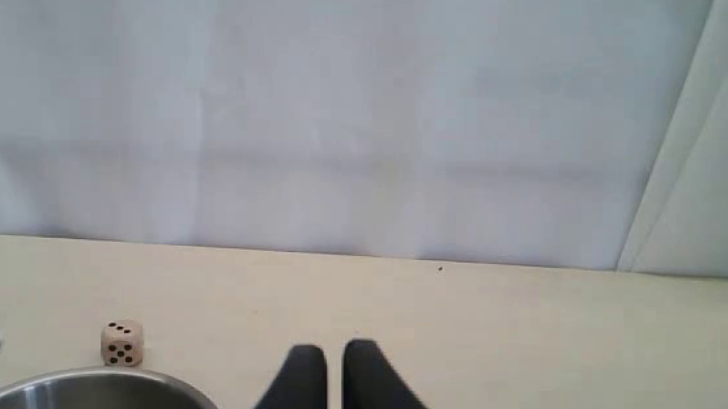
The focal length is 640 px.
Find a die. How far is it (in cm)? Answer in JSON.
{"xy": [122, 336], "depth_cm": 49.6}
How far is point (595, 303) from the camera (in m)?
0.64
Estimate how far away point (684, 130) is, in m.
0.63
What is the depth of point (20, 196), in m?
0.71
